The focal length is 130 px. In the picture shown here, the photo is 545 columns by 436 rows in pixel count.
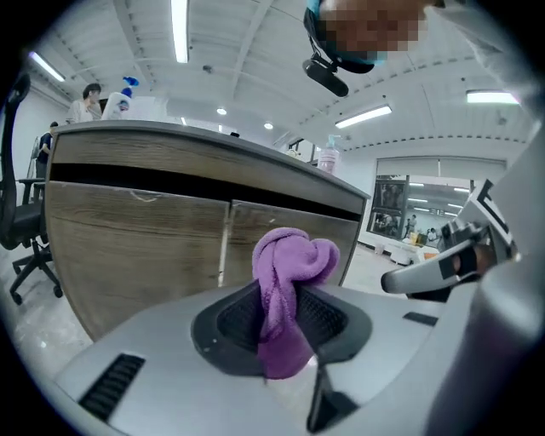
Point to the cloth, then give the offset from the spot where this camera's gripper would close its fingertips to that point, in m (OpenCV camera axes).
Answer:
[287, 280], offset (0.002, -0.004, -0.017)

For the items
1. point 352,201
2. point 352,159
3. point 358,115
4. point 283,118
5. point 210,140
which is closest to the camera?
point 210,140

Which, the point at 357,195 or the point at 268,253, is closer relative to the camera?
the point at 268,253

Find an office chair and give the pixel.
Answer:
[22,230]

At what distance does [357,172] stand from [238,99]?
3828mm

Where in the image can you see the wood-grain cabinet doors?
(153, 246)

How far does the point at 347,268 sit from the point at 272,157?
16.00 inches

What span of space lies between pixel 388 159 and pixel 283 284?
14.617ft

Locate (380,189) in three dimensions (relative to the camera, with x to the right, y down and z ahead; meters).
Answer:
(2.999, -0.779, 3.015)

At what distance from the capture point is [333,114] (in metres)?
2.228

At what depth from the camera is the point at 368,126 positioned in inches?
88.63

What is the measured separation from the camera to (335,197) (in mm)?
286

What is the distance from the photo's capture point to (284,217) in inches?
9.41

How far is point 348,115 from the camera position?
2.094 metres

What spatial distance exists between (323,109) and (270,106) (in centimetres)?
119.7

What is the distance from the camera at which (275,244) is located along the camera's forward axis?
0.346 ft

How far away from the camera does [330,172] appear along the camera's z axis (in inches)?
15.23

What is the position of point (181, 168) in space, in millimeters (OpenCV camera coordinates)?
(-126, -66, 146)

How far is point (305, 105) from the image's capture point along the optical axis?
2.212 meters

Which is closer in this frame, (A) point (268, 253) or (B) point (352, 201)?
(A) point (268, 253)
